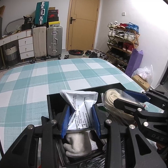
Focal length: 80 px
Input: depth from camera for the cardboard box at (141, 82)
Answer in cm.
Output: 93.9 cm.
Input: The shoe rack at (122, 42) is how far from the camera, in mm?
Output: 1305 mm.
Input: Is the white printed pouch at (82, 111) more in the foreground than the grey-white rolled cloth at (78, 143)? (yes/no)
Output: No.
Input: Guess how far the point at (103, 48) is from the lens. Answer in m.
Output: 2.116 m.
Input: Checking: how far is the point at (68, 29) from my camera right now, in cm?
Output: 178.5 cm.
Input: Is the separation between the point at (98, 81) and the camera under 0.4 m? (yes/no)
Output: Yes.
